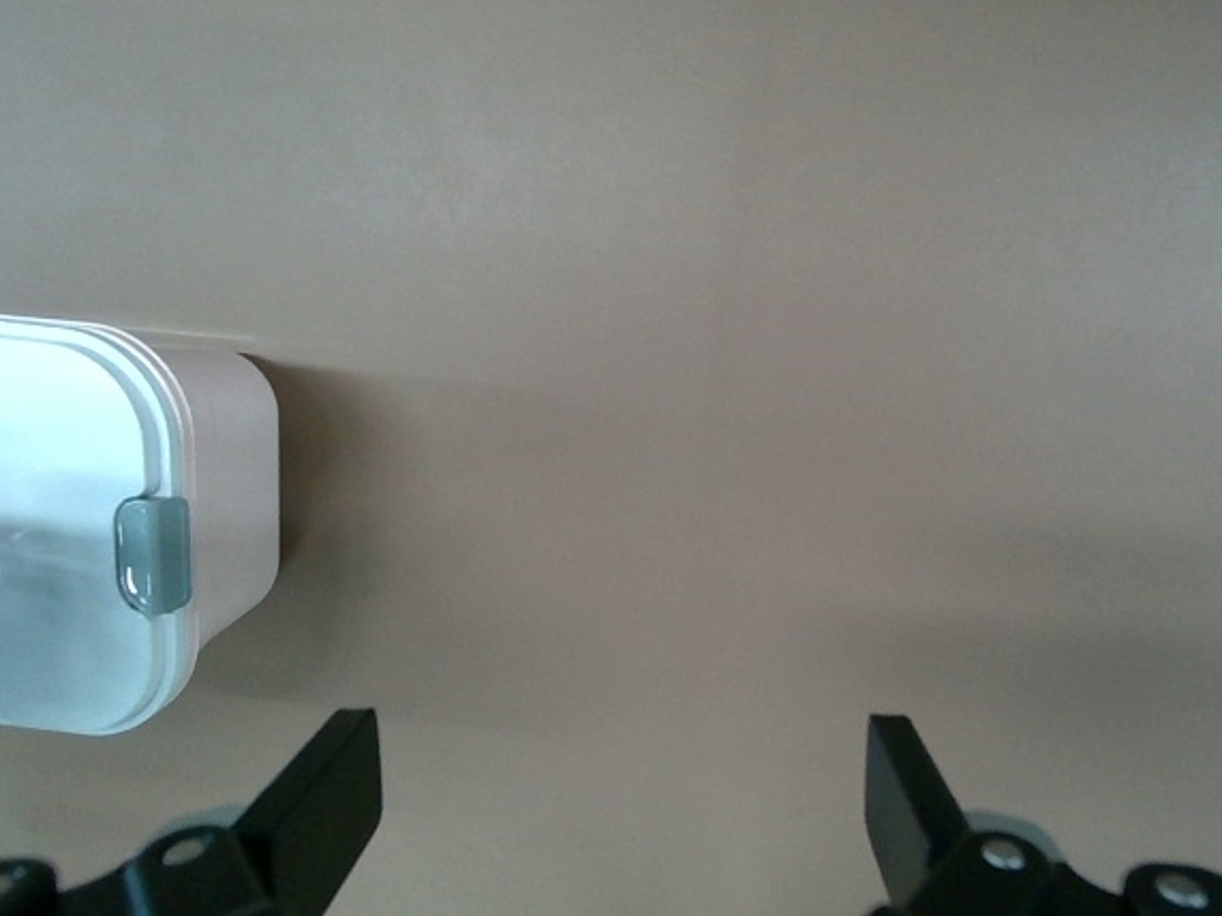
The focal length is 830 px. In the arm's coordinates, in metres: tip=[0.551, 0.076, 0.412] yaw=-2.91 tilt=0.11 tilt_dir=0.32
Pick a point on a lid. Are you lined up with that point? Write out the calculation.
Lid: pixel (95, 456)
Where the gripper would land: (729, 445)
Offset right in the picture ≈ -0.332 m
Offset up in the picture ≈ 0.016 m
Picture right, in the arm's axes = (cos(yaw), sin(yaw)) = (cos(-2.91), sin(-2.91)) = (-0.973, -0.230)
Picture up, in the arm's axes = (-sin(yaw), cos(yaw)) = (0.230, -0.973)
Move = offset right × picture right + offset up × picture up = -0.332 × (-0.973, -0.230) + 0.016 × (0.230, -0.973) = (0.327, 0.061) m
New position = tip + move = (0.551, 0.076) + (0.327, 0.061) = (0.878, 0.137) m
Distance to move = √(0.327² + 0.061²) = 0.333 m
Lined up (within 0.02 m)? 0.333 ≥ 0.02, so no
